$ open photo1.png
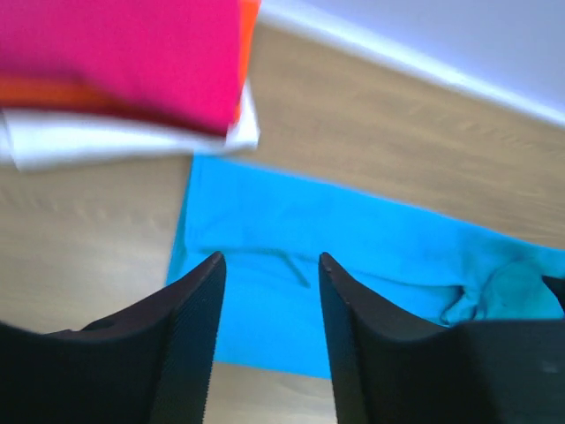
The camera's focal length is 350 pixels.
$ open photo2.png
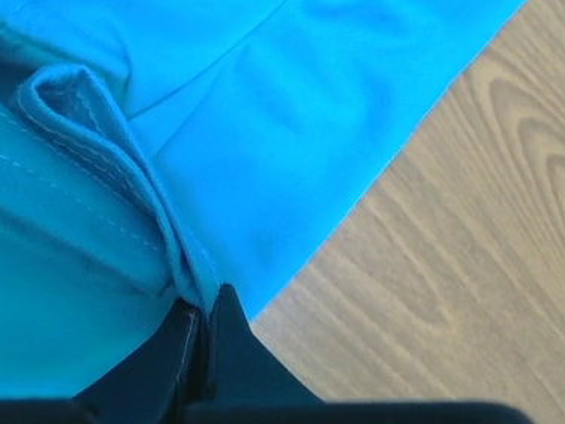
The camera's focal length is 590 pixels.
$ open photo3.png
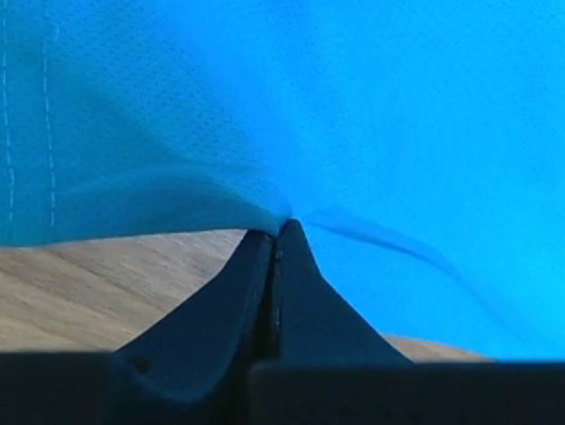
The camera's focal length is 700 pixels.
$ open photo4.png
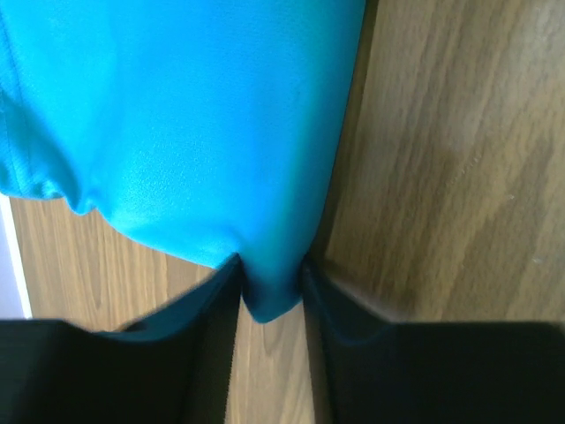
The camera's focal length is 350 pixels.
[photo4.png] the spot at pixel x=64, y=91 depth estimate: 7 in
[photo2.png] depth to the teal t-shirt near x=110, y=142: 6 in
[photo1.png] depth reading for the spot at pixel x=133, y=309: 3 in
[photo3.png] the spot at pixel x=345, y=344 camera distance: 3 in
